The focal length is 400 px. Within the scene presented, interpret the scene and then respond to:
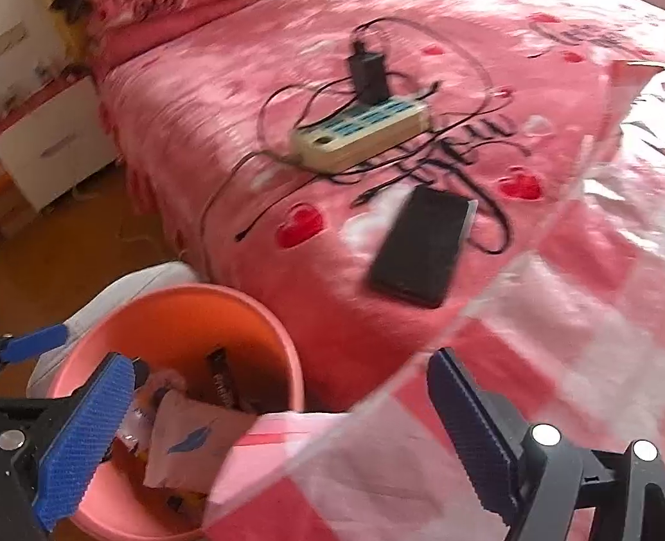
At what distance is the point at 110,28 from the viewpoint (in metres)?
1.008

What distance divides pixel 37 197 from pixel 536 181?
5.822 ft

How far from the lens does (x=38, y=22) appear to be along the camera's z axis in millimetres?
1183

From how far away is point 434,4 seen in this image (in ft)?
2.788

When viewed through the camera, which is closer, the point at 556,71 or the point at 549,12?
the point at 556,71

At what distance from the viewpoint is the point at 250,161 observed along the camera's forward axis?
0.484 m

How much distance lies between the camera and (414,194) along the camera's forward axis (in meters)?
0.382

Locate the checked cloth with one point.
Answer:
(635,369)

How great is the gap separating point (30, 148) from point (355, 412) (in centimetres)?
169.4

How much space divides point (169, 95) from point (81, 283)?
2.356 feet

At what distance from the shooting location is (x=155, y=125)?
0.700 meters

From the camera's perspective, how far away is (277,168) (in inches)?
18.08

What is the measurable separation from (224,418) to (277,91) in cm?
54.0

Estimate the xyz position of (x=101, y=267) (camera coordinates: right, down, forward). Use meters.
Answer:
(-0.737, 0.000, 1.116)

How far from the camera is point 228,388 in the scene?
0.369 metres

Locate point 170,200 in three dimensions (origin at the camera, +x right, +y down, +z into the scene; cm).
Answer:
(-27.5, -11.9, 63.0)

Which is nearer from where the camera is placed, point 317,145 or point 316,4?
point 317,145

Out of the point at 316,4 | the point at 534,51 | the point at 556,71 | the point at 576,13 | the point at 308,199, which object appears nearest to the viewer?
the point at 308,199
